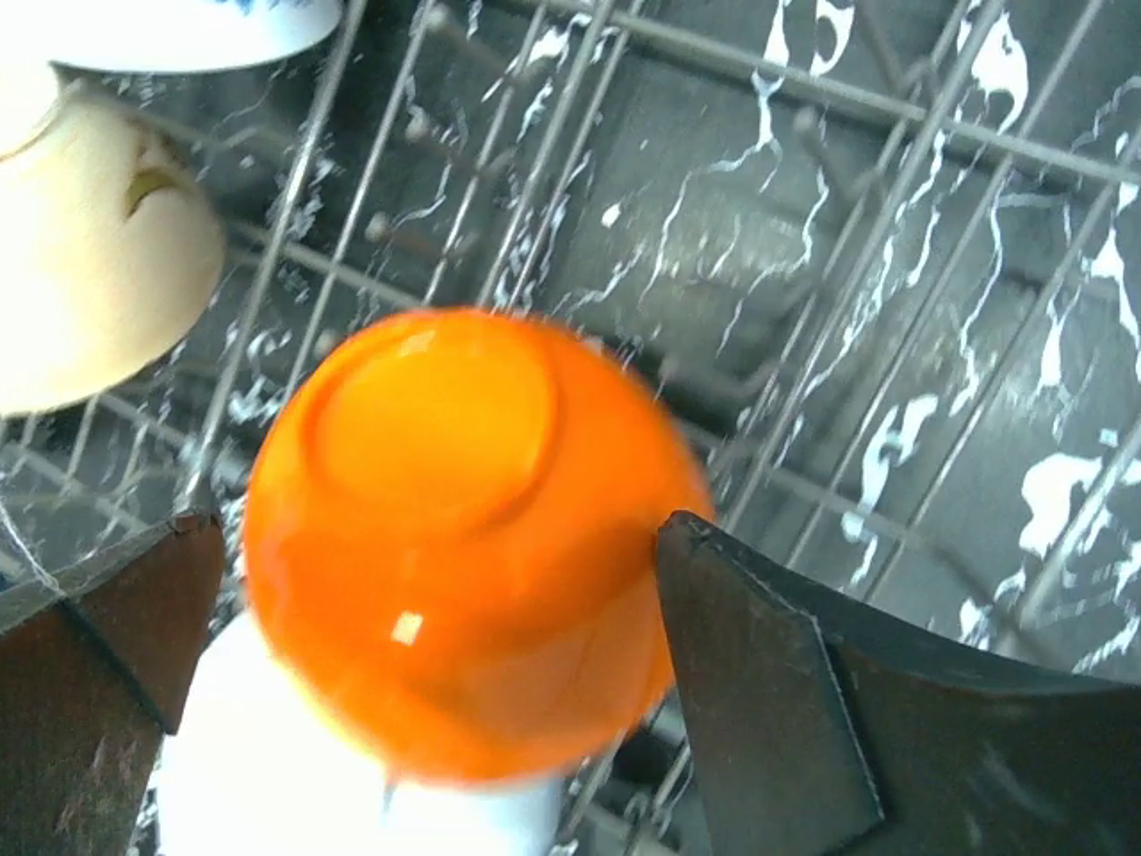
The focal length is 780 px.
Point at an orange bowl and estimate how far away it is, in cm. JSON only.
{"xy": [475, 471], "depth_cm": 14.6}
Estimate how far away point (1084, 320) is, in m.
0.23
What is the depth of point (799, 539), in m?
0.27
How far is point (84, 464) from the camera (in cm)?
37.6
